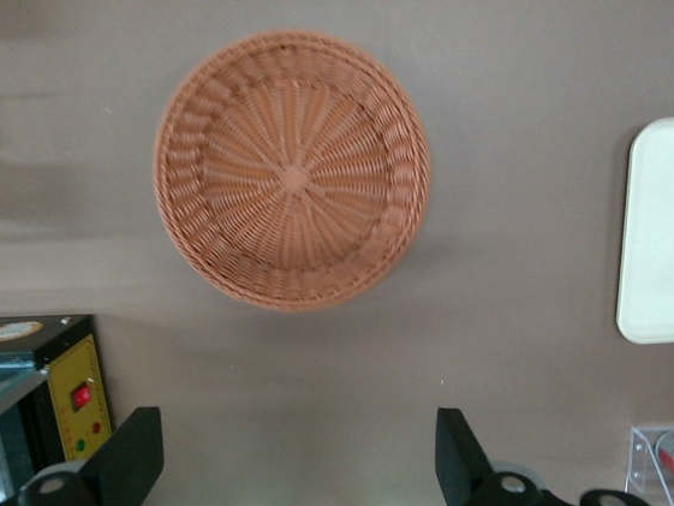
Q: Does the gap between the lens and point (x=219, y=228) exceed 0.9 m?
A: no
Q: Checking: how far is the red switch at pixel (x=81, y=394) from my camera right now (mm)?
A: The depth is 552 mm.
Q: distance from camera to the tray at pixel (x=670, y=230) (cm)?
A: Roughly 54.7 cm from the viewpoint.
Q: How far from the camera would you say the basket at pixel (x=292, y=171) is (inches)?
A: Somewhere near 21.2 in.
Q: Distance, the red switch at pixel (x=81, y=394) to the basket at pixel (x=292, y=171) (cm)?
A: About 36.8 cm, straight-line.
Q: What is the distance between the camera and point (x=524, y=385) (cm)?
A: The camera is 60.0 cm from point (x=524, y=385).
